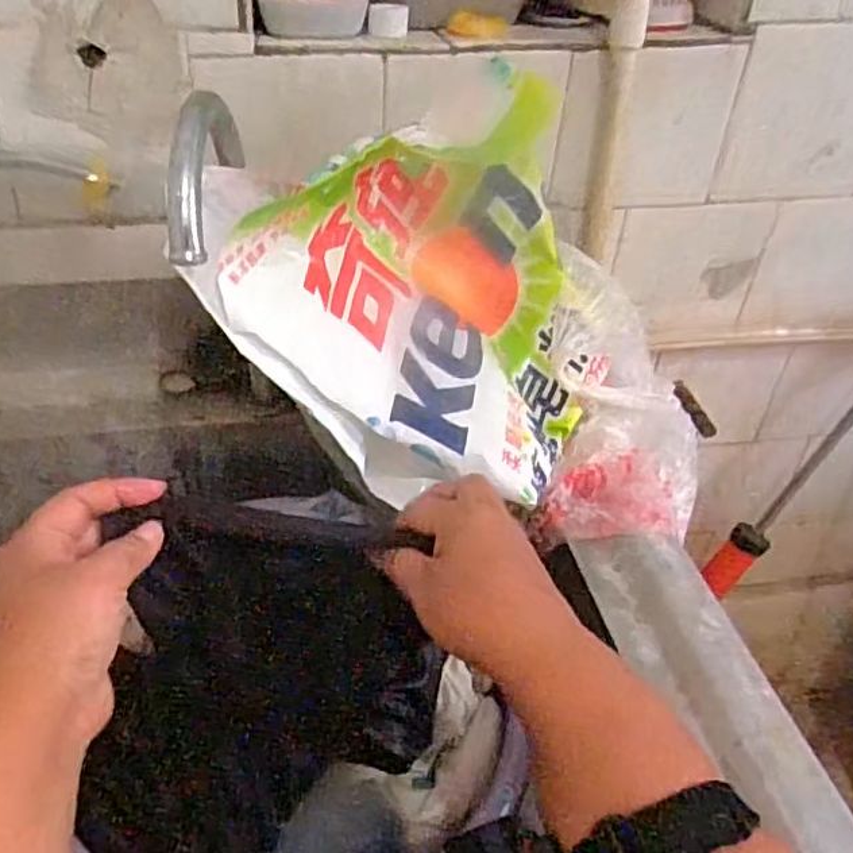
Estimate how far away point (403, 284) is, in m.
0.455
